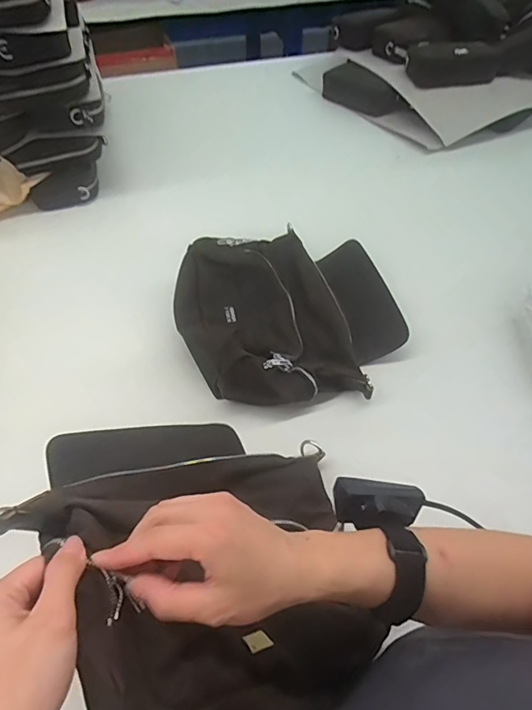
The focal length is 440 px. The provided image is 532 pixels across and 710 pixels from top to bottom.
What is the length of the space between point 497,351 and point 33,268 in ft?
2.688

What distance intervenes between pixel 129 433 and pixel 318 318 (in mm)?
319

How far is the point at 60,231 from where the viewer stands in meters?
0.890

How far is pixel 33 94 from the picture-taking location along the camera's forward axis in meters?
0.760

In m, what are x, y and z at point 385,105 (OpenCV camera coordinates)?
(0.300, -0.624, 1.111)

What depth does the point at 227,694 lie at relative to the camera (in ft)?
0.902

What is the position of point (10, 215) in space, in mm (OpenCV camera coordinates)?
(-512, -279, 889)

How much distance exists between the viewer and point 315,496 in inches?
19.22

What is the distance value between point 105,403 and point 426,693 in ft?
1.450

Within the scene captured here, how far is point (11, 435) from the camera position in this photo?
1.788ft

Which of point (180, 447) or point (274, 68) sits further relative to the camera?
point (274, 68)

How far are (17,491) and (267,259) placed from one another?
18.78 inches

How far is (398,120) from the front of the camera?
1.071 meters

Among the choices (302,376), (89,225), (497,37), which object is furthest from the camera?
(497,37)

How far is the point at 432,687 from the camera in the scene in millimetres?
294

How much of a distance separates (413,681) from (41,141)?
3.166 feet

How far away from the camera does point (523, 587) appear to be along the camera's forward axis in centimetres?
30.6

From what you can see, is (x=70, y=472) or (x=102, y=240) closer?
(x=70, y=472)

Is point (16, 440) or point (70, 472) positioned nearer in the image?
point (70, 472)

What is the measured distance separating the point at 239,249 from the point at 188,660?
0.567 m

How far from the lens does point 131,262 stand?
2.896 feet

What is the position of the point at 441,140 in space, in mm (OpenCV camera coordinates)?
(413, -507, 1047)

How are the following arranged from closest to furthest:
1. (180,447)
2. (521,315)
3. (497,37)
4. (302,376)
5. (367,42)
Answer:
1. (180,447)
2. (302,376)
3. (521,315)
4. (497,37)
5. (367,42)
